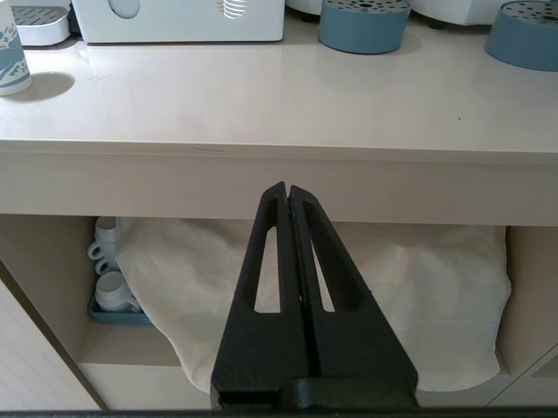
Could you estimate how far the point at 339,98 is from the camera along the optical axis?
41.9 cm

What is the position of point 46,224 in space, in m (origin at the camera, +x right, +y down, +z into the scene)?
(-0.359, 0.024, 0.567)

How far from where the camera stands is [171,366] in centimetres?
68.4

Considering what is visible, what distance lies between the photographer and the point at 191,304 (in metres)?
0.67

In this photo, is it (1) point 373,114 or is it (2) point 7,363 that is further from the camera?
(2) point 7,363

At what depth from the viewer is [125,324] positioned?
28.69 inches

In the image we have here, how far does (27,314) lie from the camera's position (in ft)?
1.74

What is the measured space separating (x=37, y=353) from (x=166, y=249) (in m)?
0.27

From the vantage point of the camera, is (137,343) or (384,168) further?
(137,343)

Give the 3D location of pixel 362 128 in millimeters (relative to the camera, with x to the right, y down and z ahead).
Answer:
(80, -78, 375)

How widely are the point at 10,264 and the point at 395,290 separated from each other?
1.893 ft

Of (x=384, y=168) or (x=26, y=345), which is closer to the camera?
(x=384, y=168)

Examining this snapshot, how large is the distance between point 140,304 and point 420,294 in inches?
18.93

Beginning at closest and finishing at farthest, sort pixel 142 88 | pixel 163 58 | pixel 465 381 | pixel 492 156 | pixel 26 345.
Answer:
pixel 492 156
pixel 142 88
pixel 163 58
pixel 26 345
pixel 465 381

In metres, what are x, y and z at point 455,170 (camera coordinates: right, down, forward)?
(0.166, -0.037, 0.371)

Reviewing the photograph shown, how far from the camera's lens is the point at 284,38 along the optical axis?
1.794 ft

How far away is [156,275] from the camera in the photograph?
659 millimetres

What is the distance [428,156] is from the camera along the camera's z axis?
1.182 feet

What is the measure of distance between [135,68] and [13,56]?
0.419 ft

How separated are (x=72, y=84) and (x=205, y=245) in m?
0.33

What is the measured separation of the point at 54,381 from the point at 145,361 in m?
0.18

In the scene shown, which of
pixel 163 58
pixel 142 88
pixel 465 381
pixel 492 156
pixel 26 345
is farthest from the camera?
pixel 465 381

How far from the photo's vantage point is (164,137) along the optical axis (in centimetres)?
34.8
